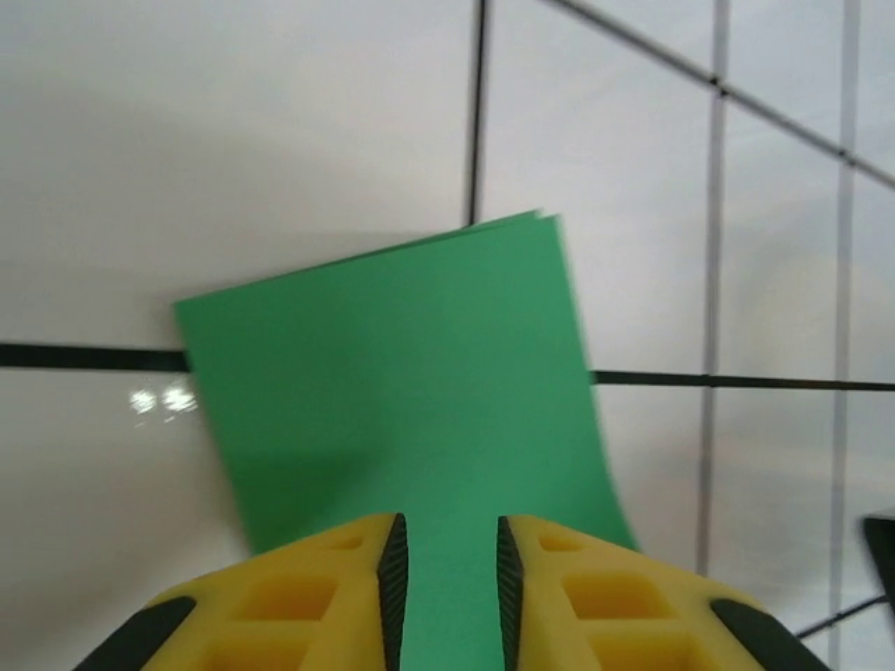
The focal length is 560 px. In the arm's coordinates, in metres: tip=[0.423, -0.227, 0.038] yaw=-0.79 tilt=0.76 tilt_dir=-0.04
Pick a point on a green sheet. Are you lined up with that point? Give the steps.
Green sheet: pixel (409, 378)
Where the gripper would land if lowered straight down: (376, 504)
Offset right in the picture ≈ 0.008 m
Offset up in the picture ≈ 0.026 m
Picture right, in the arm's axes = (cos(yaw), sin(yaw)) = (cos(-0.79), sin(-0.79)) = (0.704, -0.710)
Picture up, in the arm's axes = (-sin(yaw), cos(yaw)) = (0.710, 0.704)
Move = offset right * picture right + offset up * picture up = 0.008 * (0.704, -0.710) + 0.026 * (0.710, 0.704) = (0.024, 0.013) m
New position = tip + move = (0.423, -0.227) + (0.024, 0.013) = (0.447, -0.214) m
Length of the move = sqrt(0.024^2 + 0.013^2) = 0.027 m
Lined up (within 0.02 m)? 0.027 >= 0.02, so no
